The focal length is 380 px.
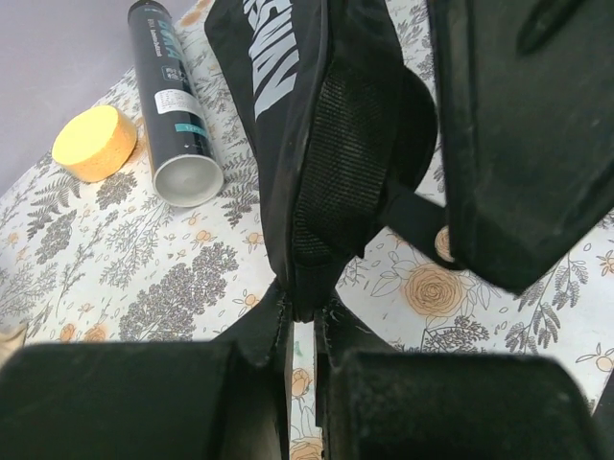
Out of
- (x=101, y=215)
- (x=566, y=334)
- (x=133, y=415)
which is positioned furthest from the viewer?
(x=101, y=215)

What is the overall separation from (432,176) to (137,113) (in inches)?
16.81

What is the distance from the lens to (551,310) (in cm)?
23.5

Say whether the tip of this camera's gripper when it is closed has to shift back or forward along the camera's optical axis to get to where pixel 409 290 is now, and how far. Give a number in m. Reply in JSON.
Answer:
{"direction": "forward", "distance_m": 0.123}

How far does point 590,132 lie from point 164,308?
34.5 cm

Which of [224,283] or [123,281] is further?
[123,281]

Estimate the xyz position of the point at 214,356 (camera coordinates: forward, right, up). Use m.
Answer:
(0.040, -0.010, -0.013)

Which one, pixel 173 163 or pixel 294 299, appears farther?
pixel 173 163

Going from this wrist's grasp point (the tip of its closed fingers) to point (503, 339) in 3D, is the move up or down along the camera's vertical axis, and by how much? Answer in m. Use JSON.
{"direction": "down", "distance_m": 0.048}

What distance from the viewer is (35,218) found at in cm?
48.7

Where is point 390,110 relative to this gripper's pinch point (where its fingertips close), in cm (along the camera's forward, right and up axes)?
(-4.8, 2.4, 5.3)

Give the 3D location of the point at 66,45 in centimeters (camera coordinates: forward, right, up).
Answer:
(54.4, -35.5, 27.7)

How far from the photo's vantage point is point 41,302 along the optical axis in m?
0.40

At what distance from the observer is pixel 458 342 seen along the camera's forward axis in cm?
24.4

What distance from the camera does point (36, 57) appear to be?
0.52m

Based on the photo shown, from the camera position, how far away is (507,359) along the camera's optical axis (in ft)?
0.11

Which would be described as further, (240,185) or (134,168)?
(134,168)

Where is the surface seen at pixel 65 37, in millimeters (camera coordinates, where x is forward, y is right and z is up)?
(539, -354, 286)

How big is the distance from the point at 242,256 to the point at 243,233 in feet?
0.08

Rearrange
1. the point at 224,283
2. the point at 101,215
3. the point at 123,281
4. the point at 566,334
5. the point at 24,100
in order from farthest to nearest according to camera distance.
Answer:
the point at 24,100
the point at 101,215
the point at 123,281
the point at 224,283
the point at 566,334

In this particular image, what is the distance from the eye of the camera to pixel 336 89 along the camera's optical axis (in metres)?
0.09

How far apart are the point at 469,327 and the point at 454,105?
0.22 m

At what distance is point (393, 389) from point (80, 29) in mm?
696

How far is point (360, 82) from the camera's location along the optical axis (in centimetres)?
9.7

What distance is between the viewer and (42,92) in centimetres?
54.4

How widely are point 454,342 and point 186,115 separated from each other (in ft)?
1.07

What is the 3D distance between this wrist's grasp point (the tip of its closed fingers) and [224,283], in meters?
0.20
